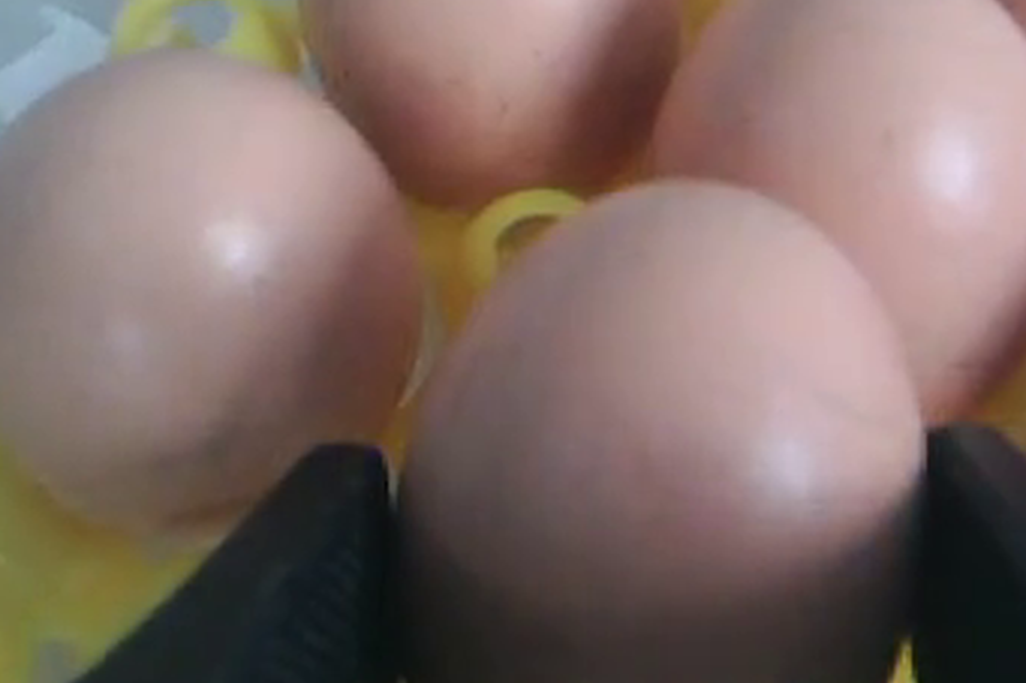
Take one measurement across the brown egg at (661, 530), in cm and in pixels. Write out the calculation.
Physical span ≈ 3.5 cm
Opposite edges: (400, 496), (907, 563)
Span in pixels = √((907 - 400)² + (563 - 496)²) = 511 px
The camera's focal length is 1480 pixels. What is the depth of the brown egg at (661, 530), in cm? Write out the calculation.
Distance = focal length · physical span / span in pixels = 1480 · 3.5 / 511 = 10.1 cm
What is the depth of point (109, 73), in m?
0.125
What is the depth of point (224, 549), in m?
0.098
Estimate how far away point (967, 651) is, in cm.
10.2
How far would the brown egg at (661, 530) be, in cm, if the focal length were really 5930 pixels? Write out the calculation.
Distance = focal length · physical span / span in pixels = 5930 · 3.5 / 511 = 40.6 cm
